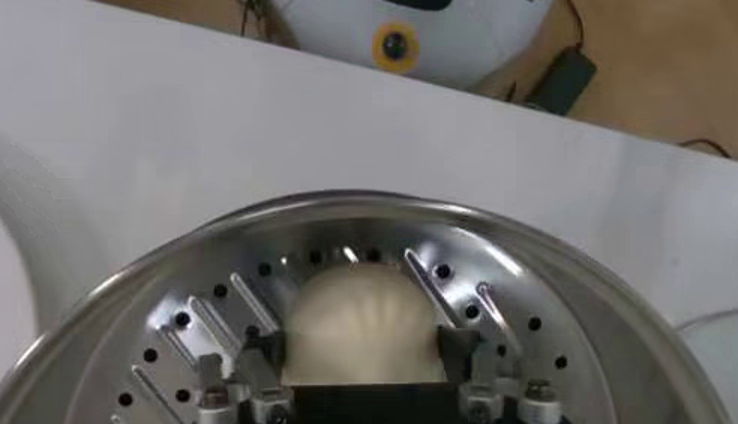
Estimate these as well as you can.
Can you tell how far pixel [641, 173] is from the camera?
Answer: ~16.0 inches
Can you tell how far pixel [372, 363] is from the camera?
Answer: ~9.0 inches
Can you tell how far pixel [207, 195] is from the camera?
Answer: ~14.7 inches
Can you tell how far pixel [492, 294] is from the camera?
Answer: ~9.8 inches
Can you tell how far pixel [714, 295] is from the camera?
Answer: ~16.6 inches
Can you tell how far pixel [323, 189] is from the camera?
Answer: ~15.1 inches
